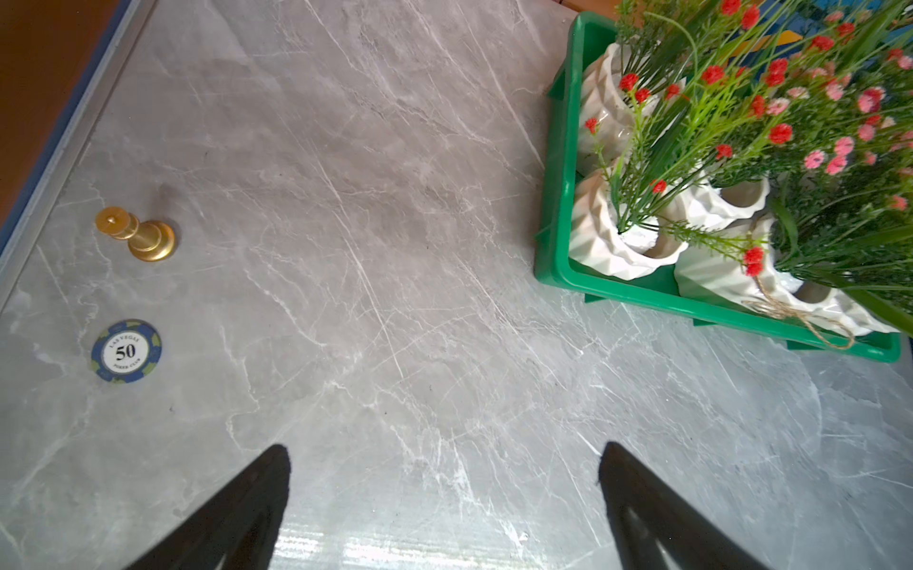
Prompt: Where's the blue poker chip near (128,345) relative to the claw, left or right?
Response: left

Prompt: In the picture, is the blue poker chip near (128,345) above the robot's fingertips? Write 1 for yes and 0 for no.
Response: 1

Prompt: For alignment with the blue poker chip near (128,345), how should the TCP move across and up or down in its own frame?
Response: 223 millimetres left, 51 millimetres down

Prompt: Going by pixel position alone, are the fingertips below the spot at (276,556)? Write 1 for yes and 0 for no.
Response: 0

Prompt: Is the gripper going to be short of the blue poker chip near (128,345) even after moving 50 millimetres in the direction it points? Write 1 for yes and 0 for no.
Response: 1

